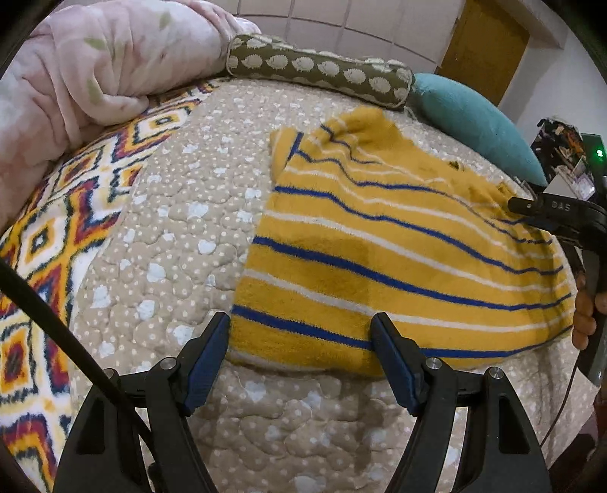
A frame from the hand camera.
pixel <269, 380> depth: 110 millimeters
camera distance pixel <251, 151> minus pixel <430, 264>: 82 millimeters
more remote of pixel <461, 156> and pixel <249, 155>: pixel <461, 156>
